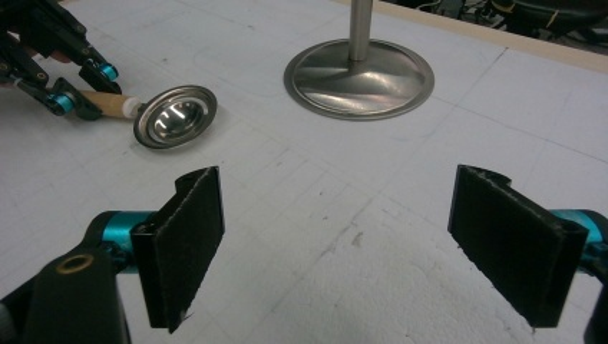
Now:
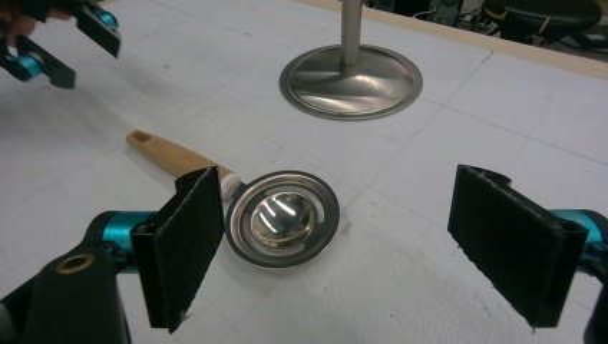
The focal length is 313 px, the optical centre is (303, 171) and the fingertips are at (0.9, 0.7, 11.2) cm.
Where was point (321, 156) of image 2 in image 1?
[329, 159]
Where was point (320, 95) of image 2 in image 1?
[327, 93]
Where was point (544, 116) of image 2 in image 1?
[562, 118]
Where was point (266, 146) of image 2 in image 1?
[270, 148]
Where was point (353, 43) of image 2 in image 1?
[362, 37]
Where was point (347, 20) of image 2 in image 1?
[357, 13]
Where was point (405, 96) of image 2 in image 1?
[416, 95]
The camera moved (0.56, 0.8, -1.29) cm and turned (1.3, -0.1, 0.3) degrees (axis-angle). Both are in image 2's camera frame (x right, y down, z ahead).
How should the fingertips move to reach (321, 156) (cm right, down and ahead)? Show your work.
Same point in image 1: (329, 159)
Lens distortion: small
Without the rotation = (329, 159) rotated by (-1.3, 0.1, -0.3) degrees = (329, 166)
Shift in y = 166 - 156 = 10 px
Pixels from centre = 166 - 171 = -5 px
Depth = (focal length * move down - pixels from centre * move ahead) / shift = (313 * 0.8 - (-5) * (-1.29)) / 10 = (250.4 - 6.45) / 10 = 243.95 / 10 = 24.4 cm
Right of the camera = (x - centre x) * depth / focal length = (321 - 303) * 24.4 / 313 = 1.4 cm
Down from the camera = (y - centre y) * depth / focal length = (156 - 171) * 24.4 / 313 = -1.2 cm
From the fingertips = (right, down, depth) - fingertips = (1.4, -1.2, 24.4) - (0.9, 0.7, 11.2) = (0.5, -1.9, 13.2) cm
If I closed now, would that point be between the fingertips? no
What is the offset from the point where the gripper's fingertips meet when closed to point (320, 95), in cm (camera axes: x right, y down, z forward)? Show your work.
Same point in image 1: (327, 93)
Lens distortion: small
Without the rotation = (327, 93) rotated by (-1.3, 0.1, -0.3) degrees = (327, 100)
Shift in x = 327 - 320 = 7 px, too small to triangulate
Depth: about 29.8 cm
Right of the camera = (x - centre x) * depth / focal length = (320 - 303) * 29.8 / 313 = 1.6 cm
Down from the camera = (y - centre y) * depth / focal length = (95 - 171) * 29.8 / 313 = -7.2 cm
From the fingertips = (right, down, depth) - fingertips = (1.6, -7.2, 29.8) - (0.9, 0.7, 11.2) = (0.7, -7.9, 18.6) cm
If I closed now, would that point be between the fingertips? no
